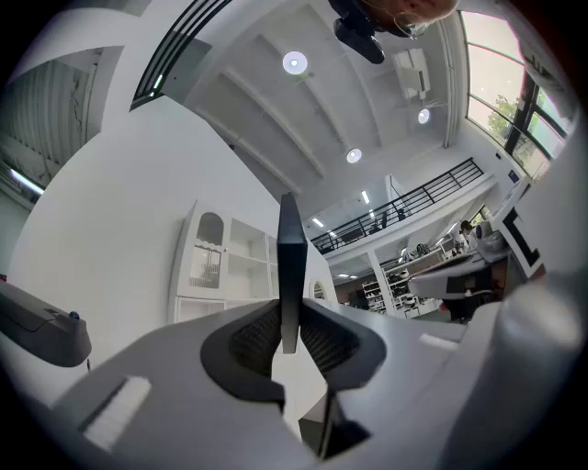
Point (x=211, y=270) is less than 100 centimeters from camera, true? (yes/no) yes
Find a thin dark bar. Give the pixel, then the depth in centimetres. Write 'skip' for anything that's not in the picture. (x=290, y=266), 9 centimeters
